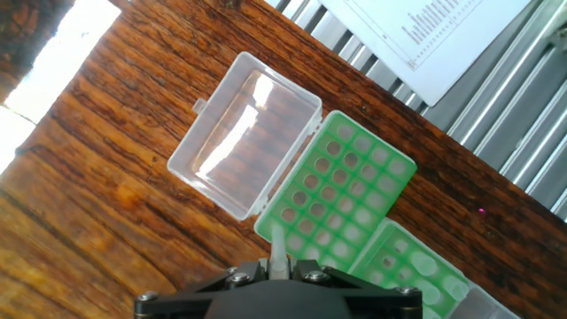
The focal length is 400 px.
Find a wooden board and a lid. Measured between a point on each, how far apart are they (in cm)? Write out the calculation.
Wooden board: at (112, 233), depth ≈ 46.0 cm
Lid: at (260, 114), depth ≈ 43.2 cm
Difference across the image ≈ 21.7 cm
Depth difference = 46.0 - 43.2 = 2.8 cm
Straight-line distance = √(difference across the image² + depth difference²) = √(21.7² + 2.8²) = 21.9 cm
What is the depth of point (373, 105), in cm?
46.4
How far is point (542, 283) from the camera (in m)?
0.482
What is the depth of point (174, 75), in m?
0.454
